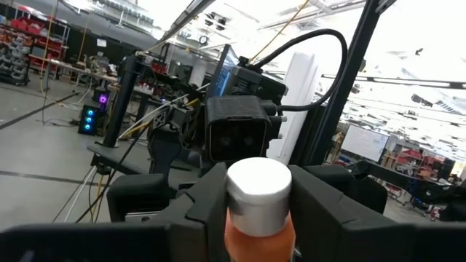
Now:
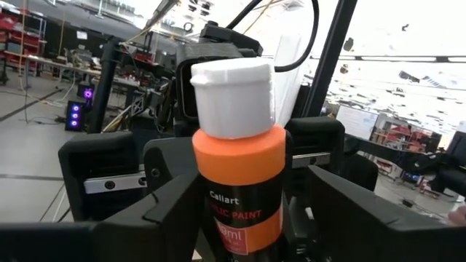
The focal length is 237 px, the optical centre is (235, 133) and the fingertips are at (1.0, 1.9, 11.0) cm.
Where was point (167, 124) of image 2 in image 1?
[191, 142]
